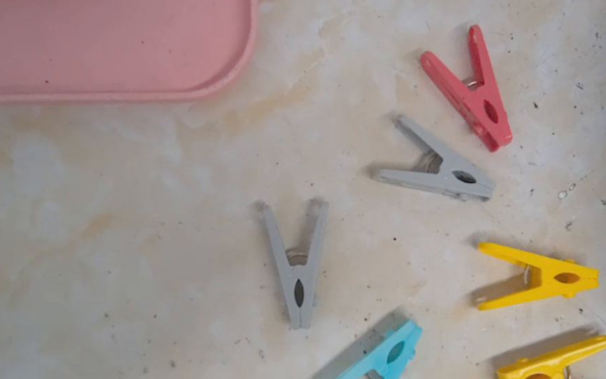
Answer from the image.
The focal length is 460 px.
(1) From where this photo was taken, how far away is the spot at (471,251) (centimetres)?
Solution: The estimated depth of the spot at (471,251) from the camera is 21.4 centimetres.
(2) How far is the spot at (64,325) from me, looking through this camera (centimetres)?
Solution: The camera is separated from the spot at (64,325) by 22.1 centimetres.
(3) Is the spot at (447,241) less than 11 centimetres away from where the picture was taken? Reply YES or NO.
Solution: NO
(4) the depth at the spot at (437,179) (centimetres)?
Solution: The camera is separated from the spot at (437,179) by 21.0 centimetres.
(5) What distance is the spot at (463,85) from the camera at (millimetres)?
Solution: The camera sees the spot at (463,85) at a depth of 216 millimetres.
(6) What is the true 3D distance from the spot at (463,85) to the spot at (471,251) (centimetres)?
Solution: Taking depth into account, the spot at (463,85) and the spot at (471,251) are 7.2 centimetres apart.
